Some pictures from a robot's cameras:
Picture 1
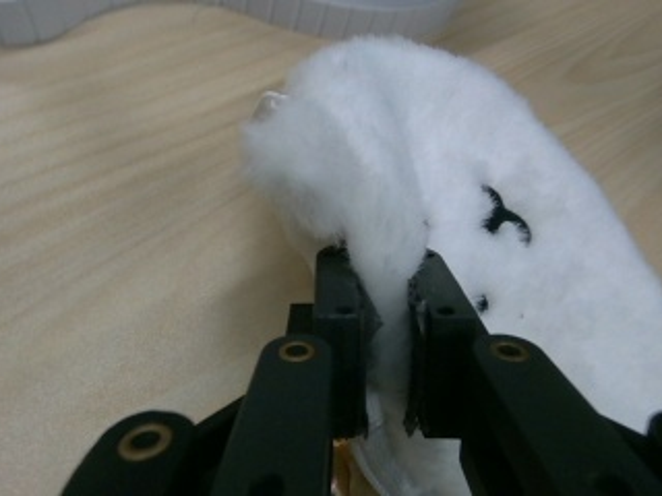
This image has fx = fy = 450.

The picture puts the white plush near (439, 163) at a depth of 13.6 cm.
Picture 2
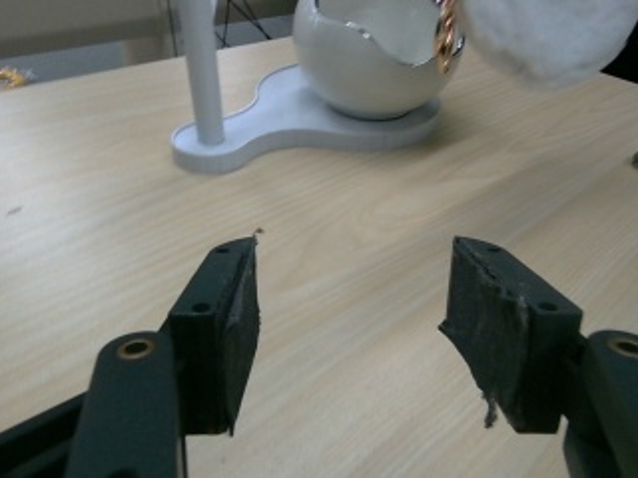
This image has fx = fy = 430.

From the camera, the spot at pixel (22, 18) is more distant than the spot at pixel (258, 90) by 88.5 cm.
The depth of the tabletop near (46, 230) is 25.3 cm.
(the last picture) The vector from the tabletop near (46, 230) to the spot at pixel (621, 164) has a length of 42.5 cm.
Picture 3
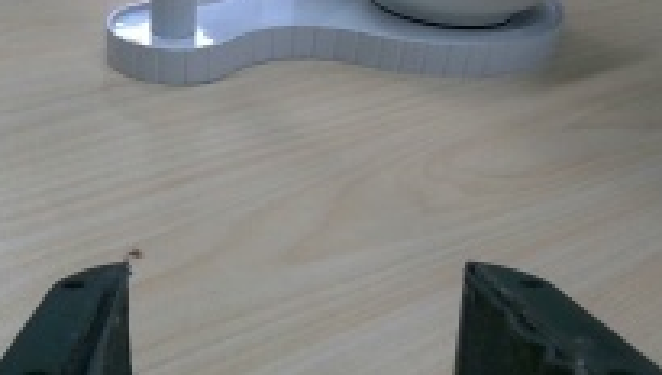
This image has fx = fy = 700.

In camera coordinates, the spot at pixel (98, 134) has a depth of 25.1 cm.
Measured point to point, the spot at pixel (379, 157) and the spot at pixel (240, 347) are 11.5 cm apart.
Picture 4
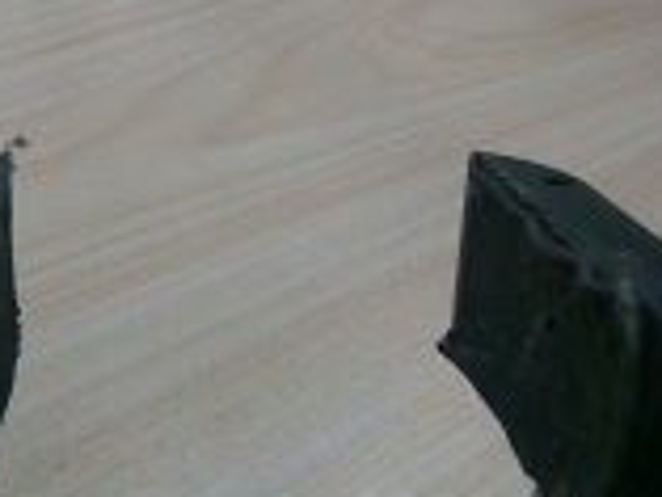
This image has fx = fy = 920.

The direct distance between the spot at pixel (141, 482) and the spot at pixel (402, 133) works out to 11.5 cm.
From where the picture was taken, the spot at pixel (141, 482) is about 14.5 cm away.
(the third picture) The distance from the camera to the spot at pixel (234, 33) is 31.0 cm.
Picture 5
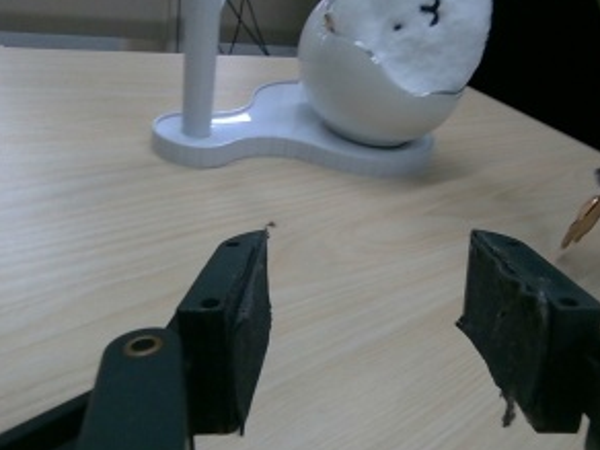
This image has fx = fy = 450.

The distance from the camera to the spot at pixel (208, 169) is 30.6 cm.
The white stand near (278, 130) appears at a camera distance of 34.6 cm.
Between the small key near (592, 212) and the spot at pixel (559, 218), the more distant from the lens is the spot at pixel (559, 218).
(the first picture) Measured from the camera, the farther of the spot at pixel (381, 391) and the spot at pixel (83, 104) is the spot at pixel (83, 104).
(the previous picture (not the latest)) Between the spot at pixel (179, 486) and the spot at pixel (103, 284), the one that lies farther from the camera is the spot at pixel (103, 284).
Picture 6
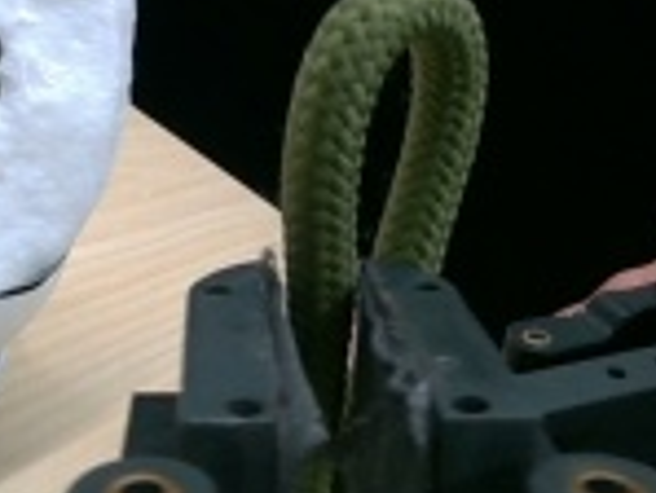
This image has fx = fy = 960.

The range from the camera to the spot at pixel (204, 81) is 116.0 cm.
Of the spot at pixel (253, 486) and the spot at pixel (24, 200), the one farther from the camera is the spot at pixel (24, 200).
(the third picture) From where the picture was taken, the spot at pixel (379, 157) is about 26.7 cm away.
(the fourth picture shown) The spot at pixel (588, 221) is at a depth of 9.1 cm.
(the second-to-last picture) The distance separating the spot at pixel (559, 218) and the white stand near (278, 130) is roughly 23.9 cm.
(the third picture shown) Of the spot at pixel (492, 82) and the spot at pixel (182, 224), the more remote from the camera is the spot at pixel (492, 82).
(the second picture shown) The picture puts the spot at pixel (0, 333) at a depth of 19.7 cm.
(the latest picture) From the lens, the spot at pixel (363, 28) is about 9.8 cm away.
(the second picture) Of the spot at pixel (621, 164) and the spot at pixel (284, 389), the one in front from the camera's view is the spot at pixel (284, 389).
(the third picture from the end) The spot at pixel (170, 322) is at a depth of 16.9 cm.
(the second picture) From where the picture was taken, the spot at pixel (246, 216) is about 27.4 cm away.
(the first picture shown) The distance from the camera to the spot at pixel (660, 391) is 10.7 cm.
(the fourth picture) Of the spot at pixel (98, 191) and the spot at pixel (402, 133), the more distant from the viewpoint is the spot at pixel (402, 133).
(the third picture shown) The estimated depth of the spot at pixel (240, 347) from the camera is 17.3 cm.
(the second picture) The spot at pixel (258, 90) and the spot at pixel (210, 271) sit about 33.9 cm from each other.
